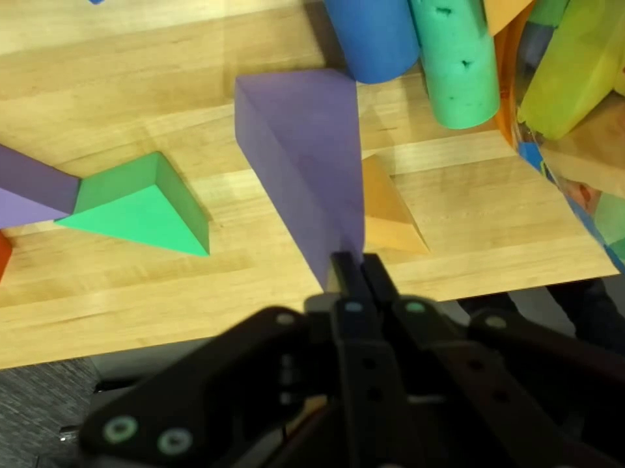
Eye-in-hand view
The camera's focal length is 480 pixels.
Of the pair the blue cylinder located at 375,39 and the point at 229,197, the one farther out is the point at 229,197.
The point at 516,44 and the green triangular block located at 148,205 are 225 mm apart.
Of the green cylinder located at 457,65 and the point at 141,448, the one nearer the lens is the point at 141,448.
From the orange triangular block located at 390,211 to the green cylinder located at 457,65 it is 90 mm.
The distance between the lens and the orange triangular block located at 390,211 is 299 mm.
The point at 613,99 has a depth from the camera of 257 mm.
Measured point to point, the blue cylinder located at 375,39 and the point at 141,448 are 217 mm apart.
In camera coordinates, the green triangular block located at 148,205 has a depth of 287 mm.
